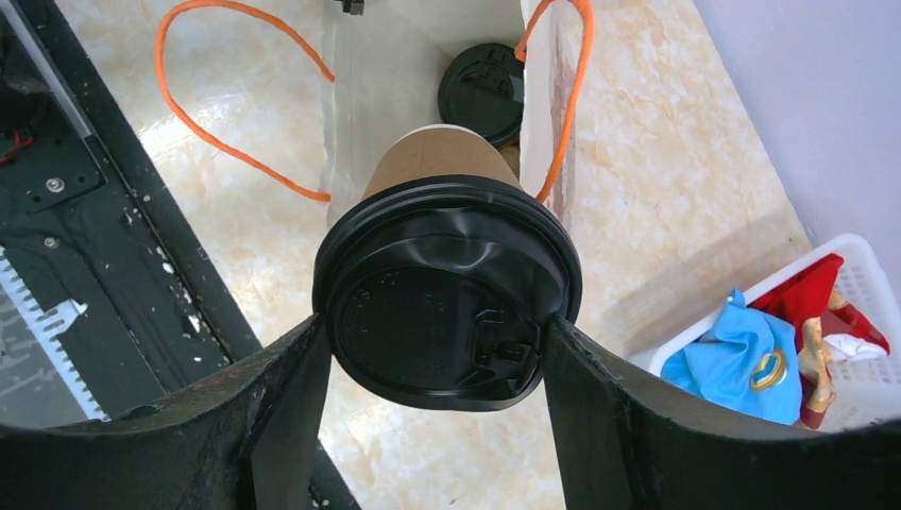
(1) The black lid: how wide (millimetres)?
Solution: 83
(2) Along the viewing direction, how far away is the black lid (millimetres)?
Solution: 131
